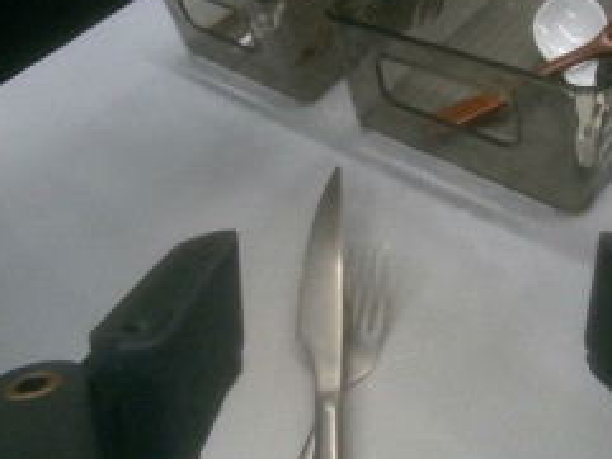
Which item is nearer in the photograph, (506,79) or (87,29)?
(506,79)

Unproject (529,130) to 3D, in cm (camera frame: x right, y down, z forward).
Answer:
(9.9, -4.4, 23.5)

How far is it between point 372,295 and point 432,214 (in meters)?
0.056

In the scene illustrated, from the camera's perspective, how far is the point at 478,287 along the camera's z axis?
0.248 metres

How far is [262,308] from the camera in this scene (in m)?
0.276

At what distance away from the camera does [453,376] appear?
22.6cm

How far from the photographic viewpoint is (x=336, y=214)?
27.4 centimetres

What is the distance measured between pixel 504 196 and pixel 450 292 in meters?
0.064

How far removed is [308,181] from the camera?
0.325 meters

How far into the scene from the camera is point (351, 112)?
1.160 feet

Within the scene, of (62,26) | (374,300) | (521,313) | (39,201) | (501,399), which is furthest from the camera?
(62,26)

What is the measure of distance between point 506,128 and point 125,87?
12.19 inches

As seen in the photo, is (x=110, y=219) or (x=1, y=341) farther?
(x=110, y=219)

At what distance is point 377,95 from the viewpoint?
30.4 cm

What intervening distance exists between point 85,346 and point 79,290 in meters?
0.039

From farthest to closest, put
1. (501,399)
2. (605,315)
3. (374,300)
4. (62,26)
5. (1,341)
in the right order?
(62,26), (1,341), (374,300), (501,399), (605,315)

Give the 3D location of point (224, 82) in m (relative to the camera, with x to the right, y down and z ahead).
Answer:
(-0.058, -0.109, 0.415)

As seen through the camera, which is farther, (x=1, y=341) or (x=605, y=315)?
(x=1, y=341)

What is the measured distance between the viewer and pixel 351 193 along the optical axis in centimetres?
30.8

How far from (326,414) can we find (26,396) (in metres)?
0.169

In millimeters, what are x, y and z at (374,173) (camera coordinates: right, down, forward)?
(40, -32, 314)

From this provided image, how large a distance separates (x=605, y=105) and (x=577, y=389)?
11.3 cm

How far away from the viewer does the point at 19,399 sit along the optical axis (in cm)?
6.5
